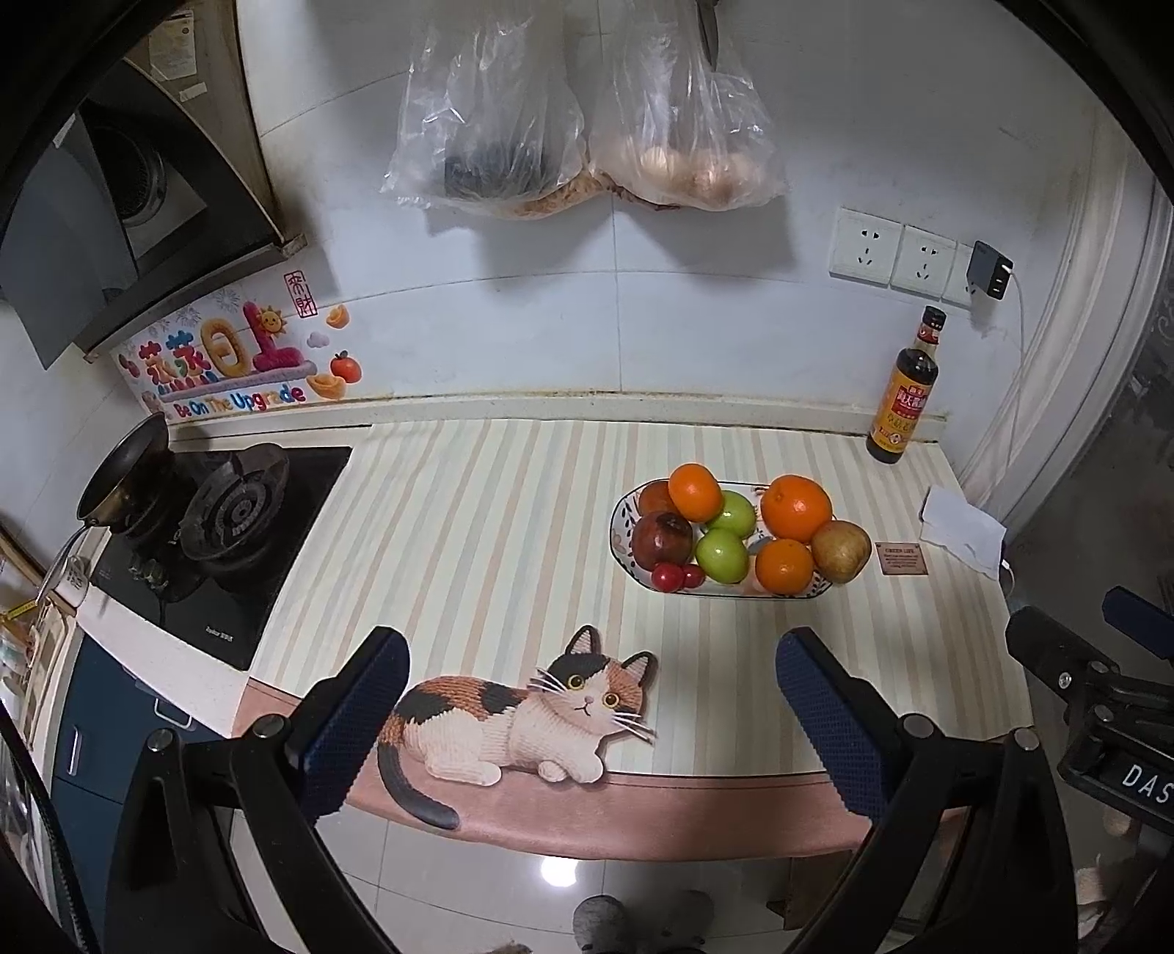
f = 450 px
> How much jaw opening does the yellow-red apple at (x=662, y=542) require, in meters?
around 0.063 m
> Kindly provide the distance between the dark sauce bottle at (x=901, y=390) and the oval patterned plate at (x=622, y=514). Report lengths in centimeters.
around 41.8 cm
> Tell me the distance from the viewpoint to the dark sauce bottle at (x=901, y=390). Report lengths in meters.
around 0.491 m
